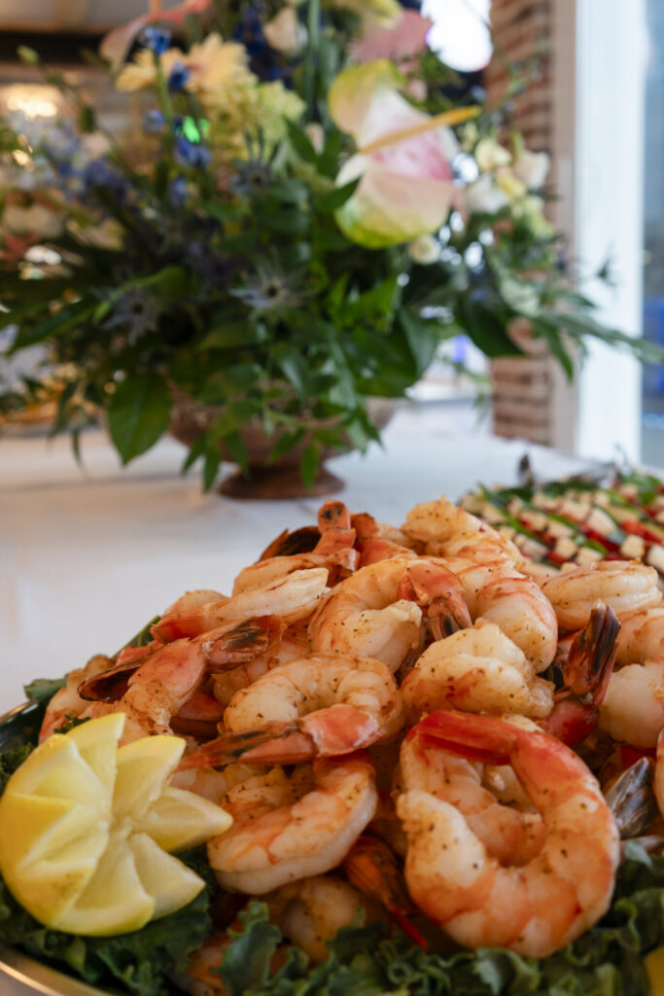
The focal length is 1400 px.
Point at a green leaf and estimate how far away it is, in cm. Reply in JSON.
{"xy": [138, 414], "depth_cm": 82.3}
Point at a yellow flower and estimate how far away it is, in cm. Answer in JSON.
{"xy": [201, 66], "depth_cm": 82.5}
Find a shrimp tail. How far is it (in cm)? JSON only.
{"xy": [584, 677], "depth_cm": 44.1}
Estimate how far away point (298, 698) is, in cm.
44.8
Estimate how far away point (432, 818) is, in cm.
41.5
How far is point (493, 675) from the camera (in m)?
0.437
